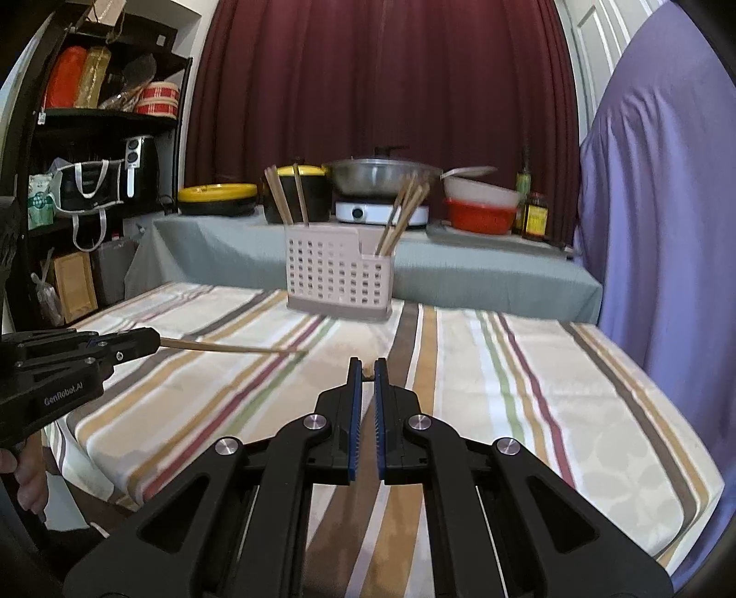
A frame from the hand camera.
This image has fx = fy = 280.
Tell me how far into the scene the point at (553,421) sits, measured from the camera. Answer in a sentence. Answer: Seen from the camera, the point at (553,421) lies at a depth of 0.225 metres.
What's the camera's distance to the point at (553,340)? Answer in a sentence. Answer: From the viewpoint of this photo, the point at (553,340) is 0.401 metres away.
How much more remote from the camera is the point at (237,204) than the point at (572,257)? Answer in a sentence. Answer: The point at (237,204) sits deeper in the scene than the point at (572,257), by 0.229 metres.
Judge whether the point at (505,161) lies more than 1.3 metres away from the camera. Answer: No
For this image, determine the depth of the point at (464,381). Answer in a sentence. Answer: In this image, the depth of the point at (464,381) is roughly 0.306 metres.
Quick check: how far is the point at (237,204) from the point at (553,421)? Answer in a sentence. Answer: The direct distance between the point at (237,204) and the point at (553,421) works out to 0.956 metres.
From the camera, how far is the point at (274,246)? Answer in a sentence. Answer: The z-distance from the camera to the point at (274,246) is 0.663 metres.
